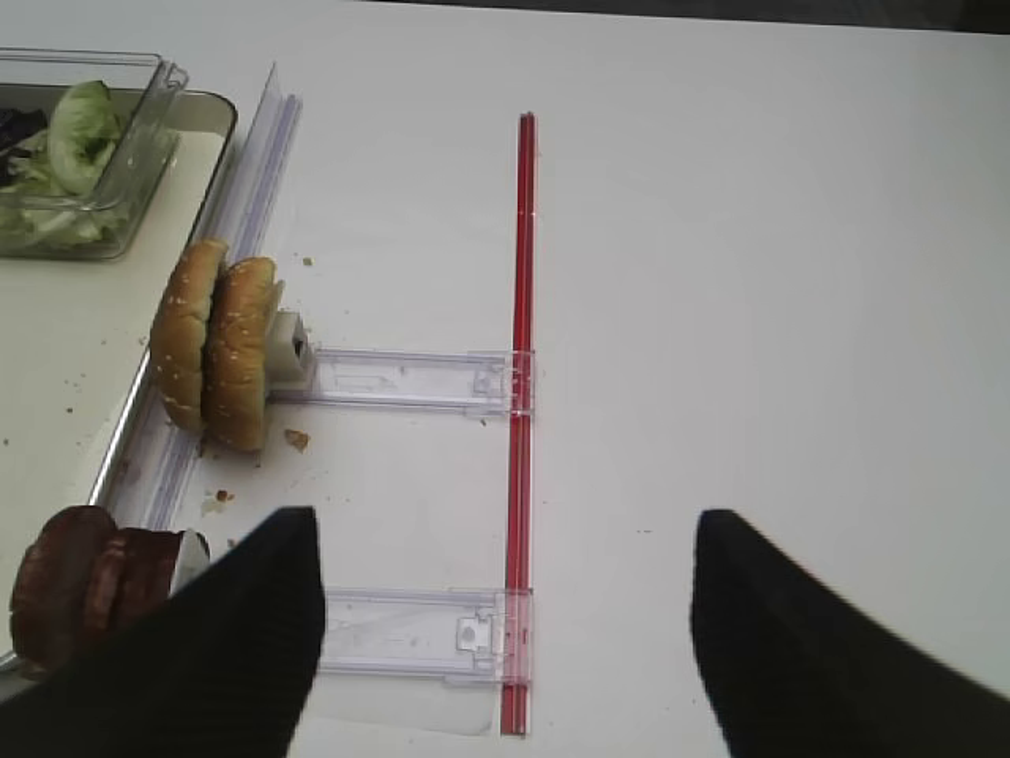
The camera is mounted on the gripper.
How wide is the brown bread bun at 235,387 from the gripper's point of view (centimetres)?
~2.3 centimetres

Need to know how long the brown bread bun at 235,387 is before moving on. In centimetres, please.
~8.4 centimetres

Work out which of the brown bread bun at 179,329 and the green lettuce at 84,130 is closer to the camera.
the brown bread bun

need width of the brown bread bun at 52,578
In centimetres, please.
~2.4 centimetres

